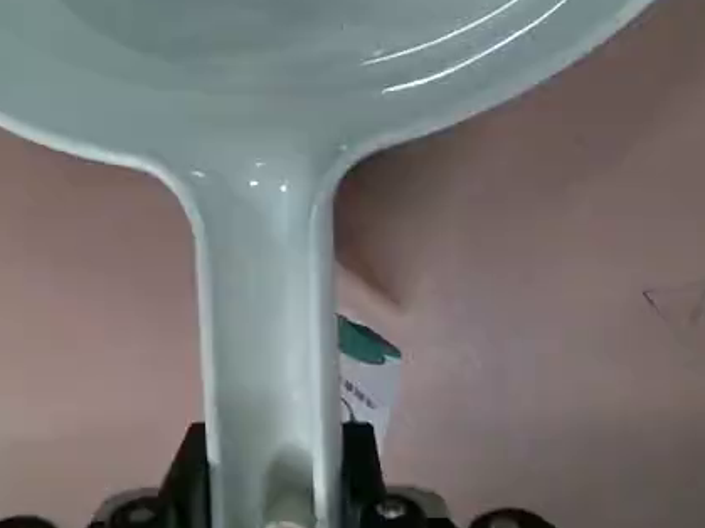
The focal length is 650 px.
the point at (x=318, y=125) distance from viewpoint - 14.7 centimeters.
camera range to the point at (x=273, y=327) - 13.5 centimeters.
the point at (x=567, y=36) distance from lens - 13.4 centimeters.
